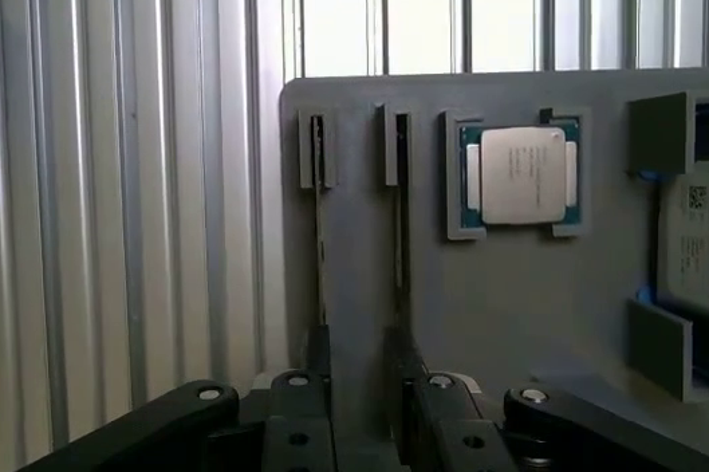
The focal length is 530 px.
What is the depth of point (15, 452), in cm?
25.8
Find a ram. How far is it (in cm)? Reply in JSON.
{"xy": [400, 240], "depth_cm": 23.8}
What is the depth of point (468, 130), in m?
0.233
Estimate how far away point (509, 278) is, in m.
0.247
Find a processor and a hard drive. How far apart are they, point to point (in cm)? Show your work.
Processor: pixel (522, 173), depth ≈ 23.1 cm
Hard drive: pixel (706, 232), depth ≈ 21.0 cm
Difference across the image ≈ 7.1 cm
Depth difference = 23.1 − 21.0 = 2.1 cm
Straight-line distance = √(difference across the image² + depth difference²) = √(7.1² + 2.1²) = 7.4 cm
